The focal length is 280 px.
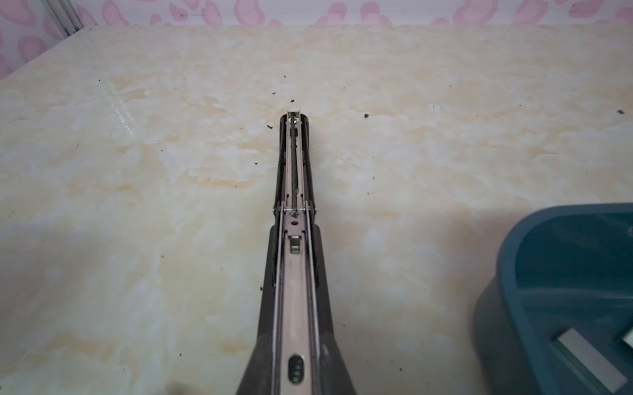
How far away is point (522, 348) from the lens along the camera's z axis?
11.0 centimetres

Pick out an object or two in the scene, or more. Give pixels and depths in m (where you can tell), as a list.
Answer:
- black stapler [296,272]
- blue tray [584,213]: 0.144 m

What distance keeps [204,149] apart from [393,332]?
0.232 metres

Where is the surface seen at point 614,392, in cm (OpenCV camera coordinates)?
(15.0, 9.3, 15.4)

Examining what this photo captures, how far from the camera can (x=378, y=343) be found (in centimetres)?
17.1

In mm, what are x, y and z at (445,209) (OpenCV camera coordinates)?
(101, 9, 230)

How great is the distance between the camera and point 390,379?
0.160 metres

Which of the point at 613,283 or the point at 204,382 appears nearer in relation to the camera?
the point at 204,382

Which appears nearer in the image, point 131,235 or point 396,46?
point 131,235

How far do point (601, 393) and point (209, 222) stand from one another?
0.839 ft

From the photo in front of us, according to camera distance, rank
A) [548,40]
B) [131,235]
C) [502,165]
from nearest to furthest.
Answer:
[131,235] < [502,165] < [548,40]

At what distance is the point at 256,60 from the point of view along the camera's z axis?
398mm

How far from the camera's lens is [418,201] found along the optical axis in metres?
0.235

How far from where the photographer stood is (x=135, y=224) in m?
0.224

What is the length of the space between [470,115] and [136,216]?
13.42 inches

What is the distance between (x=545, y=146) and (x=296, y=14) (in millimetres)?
423

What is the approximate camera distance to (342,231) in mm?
219

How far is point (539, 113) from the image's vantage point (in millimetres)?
301
